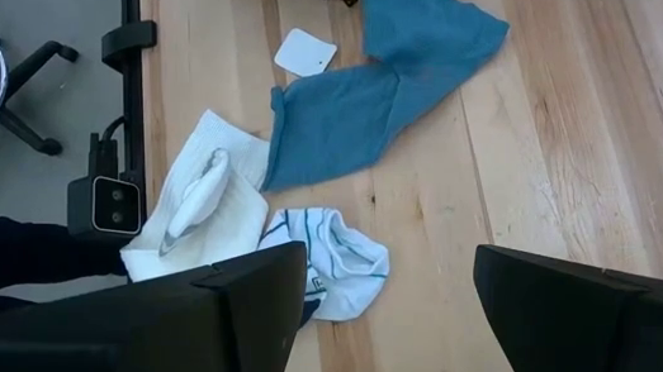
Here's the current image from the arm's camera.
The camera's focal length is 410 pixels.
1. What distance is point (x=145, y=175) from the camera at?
370 millimeters.
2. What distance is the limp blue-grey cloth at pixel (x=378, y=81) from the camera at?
314 millimeters.
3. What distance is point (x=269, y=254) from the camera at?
92 millimeters.
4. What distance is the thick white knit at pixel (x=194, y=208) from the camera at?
290 millimeters.
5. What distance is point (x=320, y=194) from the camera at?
318 millimeters.
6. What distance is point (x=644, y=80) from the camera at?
264 millimeters.
